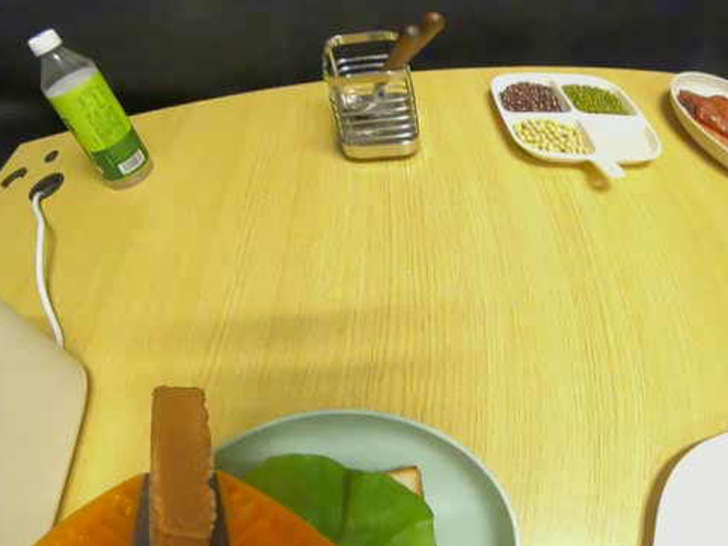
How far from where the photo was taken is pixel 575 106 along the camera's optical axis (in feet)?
1.523

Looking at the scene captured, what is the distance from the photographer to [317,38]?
575 millimetres

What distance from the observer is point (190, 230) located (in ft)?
1.390

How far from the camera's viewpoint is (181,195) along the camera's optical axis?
468mm

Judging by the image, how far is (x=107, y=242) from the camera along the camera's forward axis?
42.6 centimetres

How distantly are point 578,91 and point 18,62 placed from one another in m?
0.743

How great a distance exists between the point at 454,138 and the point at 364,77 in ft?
0.429

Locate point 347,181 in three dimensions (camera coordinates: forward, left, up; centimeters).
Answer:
(45.1, 1.2, 9.5)

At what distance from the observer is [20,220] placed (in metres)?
0.480

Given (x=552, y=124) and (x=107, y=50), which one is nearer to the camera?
(x=552, y=124)

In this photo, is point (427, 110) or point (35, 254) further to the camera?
point (427, 110)

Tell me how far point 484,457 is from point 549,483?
0.146 ft

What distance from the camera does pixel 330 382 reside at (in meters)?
0.302

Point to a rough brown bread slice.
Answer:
(180, 477)

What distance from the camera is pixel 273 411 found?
11.37 inches

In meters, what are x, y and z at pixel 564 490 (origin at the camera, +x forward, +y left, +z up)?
(0.237, -0.125, -0.131)

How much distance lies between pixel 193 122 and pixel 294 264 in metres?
0.341

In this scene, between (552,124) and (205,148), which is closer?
(552,124)
